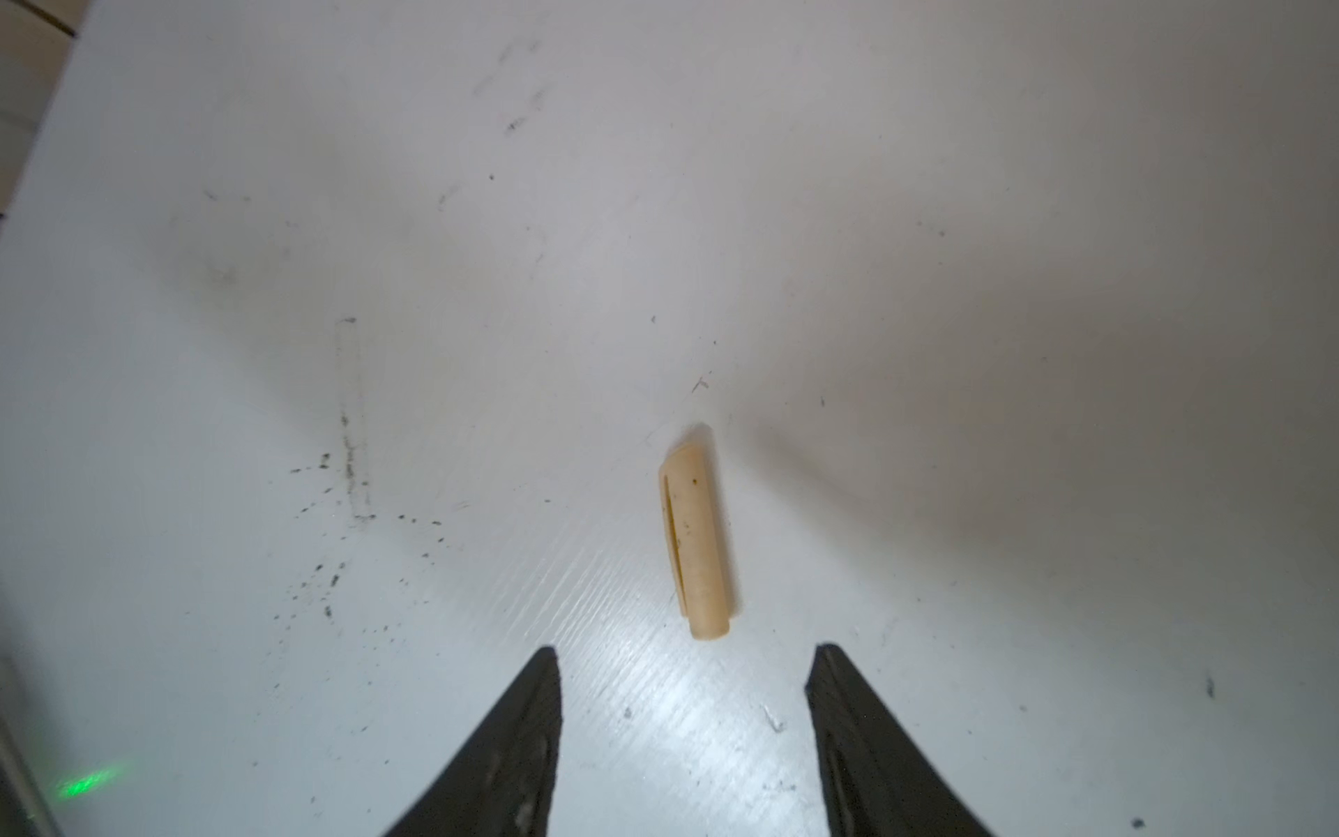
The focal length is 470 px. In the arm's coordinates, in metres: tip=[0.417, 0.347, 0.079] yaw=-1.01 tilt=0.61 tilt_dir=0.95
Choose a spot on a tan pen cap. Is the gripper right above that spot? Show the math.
Tan pen cap: pixel (693, 535)
Going straight down, the gripper lands at: (727, 588)
Offset right in the picture ≈ -0.010 m
Offset up in the picture ≈ 0.017 m
Picture right, in the arm's axes = (cos(yaw), sin(yaw)) = (cos(-1.01), sin(-1.01)) = (0.532, -0.847)
Picture up, in the arm's axes = (-sin(yaw), cos(yaw)) = (0.847, 0.532)
Move = offset right · picture right + offset up · picture up = -0.010 · (0.532, -0.847) + 0.017 · (0.847, 0.532) = (0.009, 0.018) m
Target = tip + move = (0.417, 0.347) + (0.009, 0.018) = (0.426, 0.365) m
Distance to move = √(0.009² + 0.018²) = 0.02012 m
Lined up (within 0.02 m)? 0.02012 ≥ 0.02, so no
